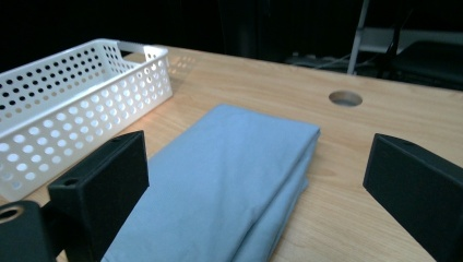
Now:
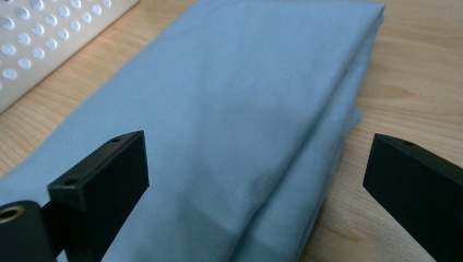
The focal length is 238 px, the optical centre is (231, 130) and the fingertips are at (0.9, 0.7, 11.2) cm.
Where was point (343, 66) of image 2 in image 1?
[298, 156]
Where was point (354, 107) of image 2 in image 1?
[304, 178]
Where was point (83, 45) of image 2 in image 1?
[133, 122]
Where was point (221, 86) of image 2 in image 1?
[233, 162]
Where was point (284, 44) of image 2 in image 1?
[268, 141]
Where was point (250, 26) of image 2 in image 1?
[249, 129]
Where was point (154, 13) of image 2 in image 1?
[183, 106]
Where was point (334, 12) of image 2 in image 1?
[294, 128]
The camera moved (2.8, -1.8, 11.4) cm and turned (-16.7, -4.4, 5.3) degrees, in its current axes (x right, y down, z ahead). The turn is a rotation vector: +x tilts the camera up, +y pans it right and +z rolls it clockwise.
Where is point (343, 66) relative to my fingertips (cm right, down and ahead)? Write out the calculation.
Same point in image 1: (298, 156)
Lens distortion: small
Corrected for the turn = (298, 156) rotated by (16.7, 4.4, -5.3) degrees = (318, 78)
Disparity in x = 318 - 343 = -25 px
Pixels from centre = 318 - 231 = 87 px
Depth = (focal length * move right - pixels from centre * move ahead) / disparity = (238 * 2.8 - 87 * 11.4) / (-25) = (666.4 - 991.8) / (-25) = -325.4 / (-25) = 13.0 cm
Right of the camera = (x - centre x) * depth / focal length = (343 - 231) * 13.0 / 238 = 6.1 cm
Down from the camera = (y - centre y) * depth / focal length = (66 - 130) * 13.0 / 238 = -3.5 cm
Offset = (right, down, depth) - fingertips = (6.1, -3.5, 13.0) - (0.9, 0.7, 11.2) = (5.2, -4.2, 1.8) cm
Is that point where the fingertips would close? no
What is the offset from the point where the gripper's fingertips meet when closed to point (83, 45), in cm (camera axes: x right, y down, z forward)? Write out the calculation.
Same point in image 1: (133, 122)
Lens distortion: small
Corrected for the turn = (133, 122) rotated by (16.7, 4.4, -5.3) degrees = (146, 60)
Disparity in x = 146 - 83 = 63 px
Pixels from centre = 146 - 231 = -85 px
Depth = (focal length * move right - pixels from centre * move ahead) / disparity = (238 * 2.8 - (-85) * 11.4) / 63 = (666.4 - (-969)) / 63 = 1635.4 / 63 = 26.0 cm
Right of the camera ~ -16.3 cm
Down from the camera ~ -9.4 cm
Offset = (right, down, depth) - fingertips = (-16.3, -9.4, 26.0) - (0.9, 0.7, 11.2) = (-17.2, -10.1, 14.8) cm
Is that point where the fingertips would close? no
